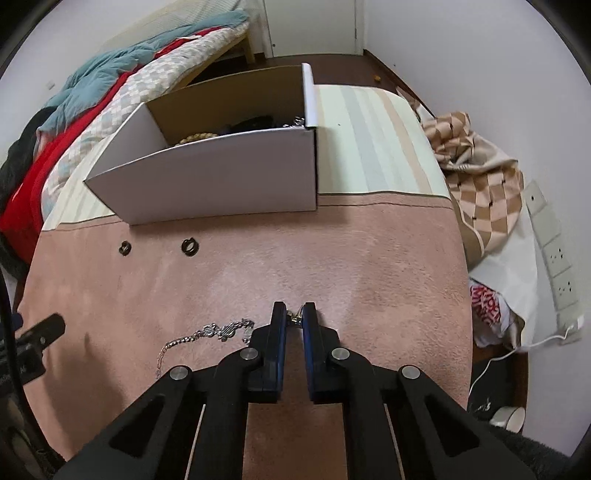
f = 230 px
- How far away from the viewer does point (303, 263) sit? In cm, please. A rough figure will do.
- about 14cm
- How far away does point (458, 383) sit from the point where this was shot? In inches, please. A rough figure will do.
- about 4in
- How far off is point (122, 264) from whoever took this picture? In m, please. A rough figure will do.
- about 0.16m
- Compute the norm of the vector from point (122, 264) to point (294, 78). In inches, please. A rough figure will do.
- about 9in
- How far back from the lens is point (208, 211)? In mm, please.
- about 161mm
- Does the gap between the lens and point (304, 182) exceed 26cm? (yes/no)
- no
